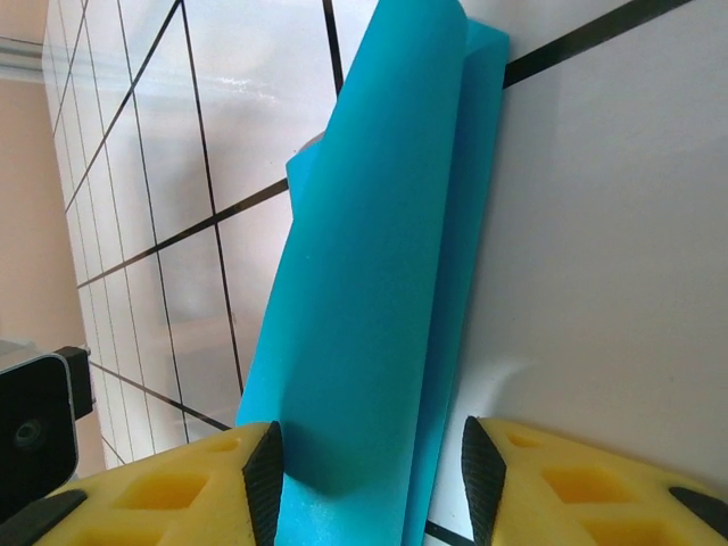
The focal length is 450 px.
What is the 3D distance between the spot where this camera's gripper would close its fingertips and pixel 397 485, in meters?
0.011

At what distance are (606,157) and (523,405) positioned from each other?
0.049 m

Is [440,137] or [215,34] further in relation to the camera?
[215,34]

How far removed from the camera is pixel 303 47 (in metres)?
0.131

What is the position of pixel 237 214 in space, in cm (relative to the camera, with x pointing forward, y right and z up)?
(18.0, -5.1, 2.5)

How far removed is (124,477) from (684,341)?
0.087 meters

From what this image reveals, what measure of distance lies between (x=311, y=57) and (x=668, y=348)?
0.373ft

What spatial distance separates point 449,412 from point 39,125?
28.85 inches

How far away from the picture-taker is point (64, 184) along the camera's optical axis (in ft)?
1.858

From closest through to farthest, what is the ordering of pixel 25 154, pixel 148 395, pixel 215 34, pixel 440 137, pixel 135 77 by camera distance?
1. pixel 440 137
2. pixel 215 34
3. pixel 135 77
4. pixel 148 395
5. pixel 25 154

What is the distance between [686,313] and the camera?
66 mm

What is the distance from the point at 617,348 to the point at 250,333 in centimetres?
14.1

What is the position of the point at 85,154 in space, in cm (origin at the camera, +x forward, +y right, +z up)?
(42.1, -26.3, 11.7)

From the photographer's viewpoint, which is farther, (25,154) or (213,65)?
(25,154)

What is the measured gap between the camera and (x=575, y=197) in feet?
0.249

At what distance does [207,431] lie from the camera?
246 mm

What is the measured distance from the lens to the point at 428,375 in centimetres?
9.9

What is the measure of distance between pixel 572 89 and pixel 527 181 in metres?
0.017

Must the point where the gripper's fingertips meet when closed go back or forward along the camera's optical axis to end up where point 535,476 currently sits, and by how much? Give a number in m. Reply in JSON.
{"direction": "back", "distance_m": 0.027}

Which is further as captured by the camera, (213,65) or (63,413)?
(213,65)

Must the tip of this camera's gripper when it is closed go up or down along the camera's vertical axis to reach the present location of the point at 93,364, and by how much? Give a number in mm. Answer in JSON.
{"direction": "down", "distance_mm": 77}

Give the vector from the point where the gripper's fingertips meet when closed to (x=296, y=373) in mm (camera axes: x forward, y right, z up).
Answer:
(-2, -16, 15)

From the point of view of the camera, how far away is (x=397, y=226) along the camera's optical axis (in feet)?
0.274

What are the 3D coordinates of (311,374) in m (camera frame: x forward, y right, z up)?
(0.090, -0.011, -0.019)

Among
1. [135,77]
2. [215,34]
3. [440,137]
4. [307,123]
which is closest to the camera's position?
[440,137]

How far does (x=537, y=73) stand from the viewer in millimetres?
78

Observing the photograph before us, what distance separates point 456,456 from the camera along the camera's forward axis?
105 mm
